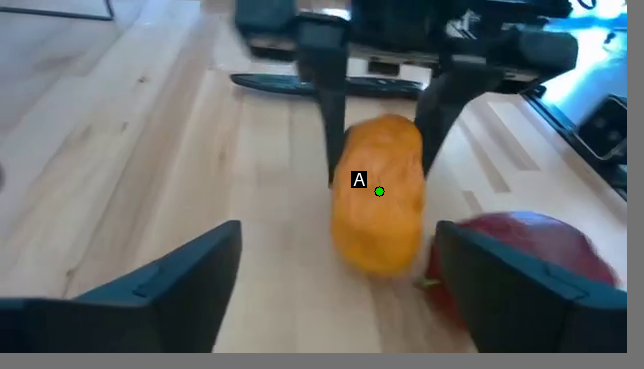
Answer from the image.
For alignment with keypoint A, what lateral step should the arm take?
For keypoint A: 0.021 metres right.
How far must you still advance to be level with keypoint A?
Approximately 0.048 metres.
